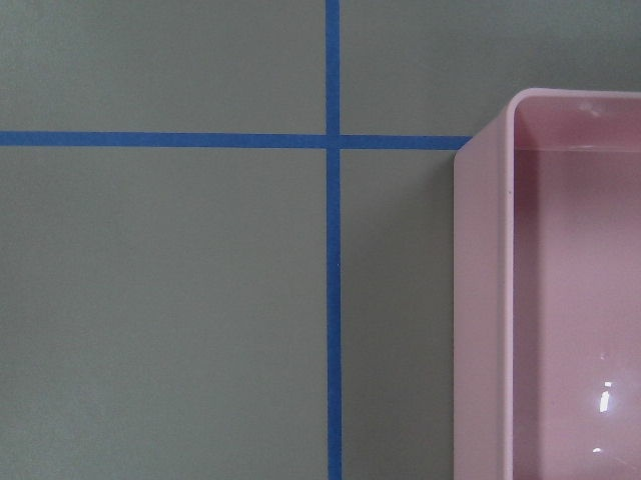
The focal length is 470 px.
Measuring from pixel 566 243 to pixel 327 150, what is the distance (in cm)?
19.2

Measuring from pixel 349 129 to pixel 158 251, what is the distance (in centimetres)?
16.3

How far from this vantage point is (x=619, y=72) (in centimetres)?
35.3

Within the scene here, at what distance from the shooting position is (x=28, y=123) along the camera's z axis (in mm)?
327

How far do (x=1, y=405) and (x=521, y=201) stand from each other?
1.317 feet

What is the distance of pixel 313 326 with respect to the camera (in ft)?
1.11

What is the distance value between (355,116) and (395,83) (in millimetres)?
39

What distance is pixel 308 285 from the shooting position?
33.9 cm

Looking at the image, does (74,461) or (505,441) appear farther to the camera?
(74,461)

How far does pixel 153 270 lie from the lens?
0.33 m

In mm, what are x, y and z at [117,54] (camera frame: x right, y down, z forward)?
(-145, -134, 331)

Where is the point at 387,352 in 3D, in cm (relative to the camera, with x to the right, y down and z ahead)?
(4.8, 8.1, 34.2)

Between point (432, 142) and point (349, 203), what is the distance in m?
0.08

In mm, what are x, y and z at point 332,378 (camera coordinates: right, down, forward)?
(8, 99, 339)

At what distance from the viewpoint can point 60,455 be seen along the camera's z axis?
32.8cm

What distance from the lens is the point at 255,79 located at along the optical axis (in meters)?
0.34

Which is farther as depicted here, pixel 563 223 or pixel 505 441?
pixel 563 223

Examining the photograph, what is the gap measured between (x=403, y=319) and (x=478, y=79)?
0.614 ft

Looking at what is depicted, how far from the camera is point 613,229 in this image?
0.35 meters

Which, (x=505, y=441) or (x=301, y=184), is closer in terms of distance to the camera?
(x=505, y=441)

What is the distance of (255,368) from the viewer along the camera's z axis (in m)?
0.34
